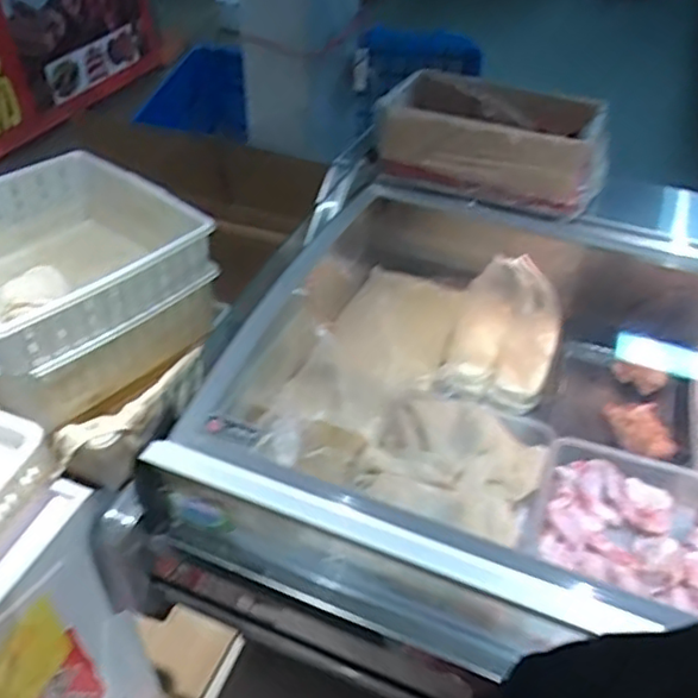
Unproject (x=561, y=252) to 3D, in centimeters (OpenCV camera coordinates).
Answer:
(37.2, -16.8, 124.5)

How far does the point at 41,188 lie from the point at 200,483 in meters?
1.01

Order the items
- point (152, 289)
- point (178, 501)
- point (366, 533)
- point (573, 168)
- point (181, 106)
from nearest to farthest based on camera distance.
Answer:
point (366, 533) → point (178, 501) → point (573, 168) → point (152, 289) → point (181, 106)

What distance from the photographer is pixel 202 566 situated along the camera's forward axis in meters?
0.99

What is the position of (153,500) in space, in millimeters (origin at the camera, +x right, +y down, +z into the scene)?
(-259, 200, 967)

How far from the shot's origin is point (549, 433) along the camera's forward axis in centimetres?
120.9

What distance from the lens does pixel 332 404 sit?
4.054 ft

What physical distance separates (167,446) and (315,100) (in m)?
0.98

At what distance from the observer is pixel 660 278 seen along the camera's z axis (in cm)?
119.0

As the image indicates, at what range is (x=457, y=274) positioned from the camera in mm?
1462

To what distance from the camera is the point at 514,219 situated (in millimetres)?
1238

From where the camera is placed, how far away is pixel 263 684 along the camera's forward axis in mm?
1435

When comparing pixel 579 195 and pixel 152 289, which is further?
pixel 152 289

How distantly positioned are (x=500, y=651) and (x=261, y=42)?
50.56 inches

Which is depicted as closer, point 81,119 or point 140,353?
point 140,353

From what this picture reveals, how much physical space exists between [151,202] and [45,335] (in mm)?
417

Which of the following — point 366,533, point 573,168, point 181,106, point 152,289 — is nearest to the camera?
point 366,533

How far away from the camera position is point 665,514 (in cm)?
112.1

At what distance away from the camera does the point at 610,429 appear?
1259 millimetres

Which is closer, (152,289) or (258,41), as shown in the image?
(152,289)

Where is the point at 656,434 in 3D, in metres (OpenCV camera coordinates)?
(0.517, 0.144, 1.204)

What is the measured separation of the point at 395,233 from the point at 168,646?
0.95 metres

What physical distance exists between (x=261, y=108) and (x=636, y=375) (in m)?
1.01
